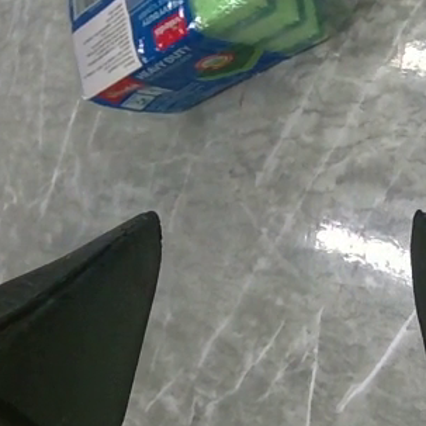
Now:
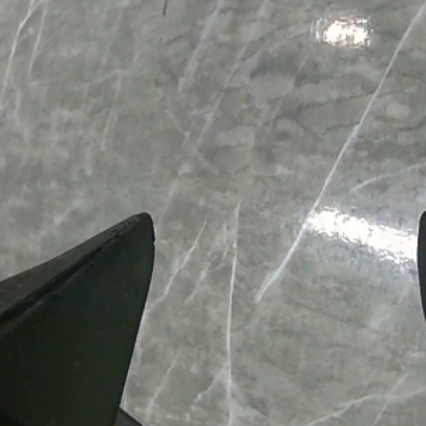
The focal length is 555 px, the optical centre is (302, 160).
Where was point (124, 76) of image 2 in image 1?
[195, 161]
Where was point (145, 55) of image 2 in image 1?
[219, 144]
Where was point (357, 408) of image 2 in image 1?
out of view
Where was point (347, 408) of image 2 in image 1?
out of view
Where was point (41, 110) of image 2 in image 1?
[102, 181]
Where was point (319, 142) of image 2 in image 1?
hidden
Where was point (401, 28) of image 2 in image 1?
out of view
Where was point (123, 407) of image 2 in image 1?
out of view
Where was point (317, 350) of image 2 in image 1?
out of view
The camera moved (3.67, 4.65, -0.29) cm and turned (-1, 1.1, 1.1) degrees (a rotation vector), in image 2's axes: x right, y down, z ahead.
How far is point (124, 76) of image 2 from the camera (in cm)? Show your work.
In image 1: (195, 161)
Lens distortion: small
Corrected for the turn = (195, 161) rotated by (1, -1.1, -1.1) degrees = (184, 153)
Shift in y = 153 − 76 = 77 px
Pixels from centre = 153 − 160 = -7 px
Depth = (focal length × move down − pixels from centre × move ahead) ÷ shift = (555 × 4.65 − (-7) × (-0.29)) ÷ 77 = (2580.75 − 2.03) ÷ 77 = 2578.72 ÷ 77 = 33.5 cm
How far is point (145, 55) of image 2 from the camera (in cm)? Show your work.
In image 1: (219, 144)
Lens distortion: small
Corrected for the turn = (219, 144) rotated by (1, -1.1, -1.1) degrees = (208, 136)
Shift in y = 136 − 55 = 81 px
Pixels from centre = 136 − 160 = -24 px
Depth = (focal length × move down − pixels from centre × move ahead) ÷ shift = (555 × 4.65 − (-24) × (-0.29)) ÷ 81 = (2580.75 − 6.96) ÷ 81 = 2573.79 ÷ 81 = 31.8 cm
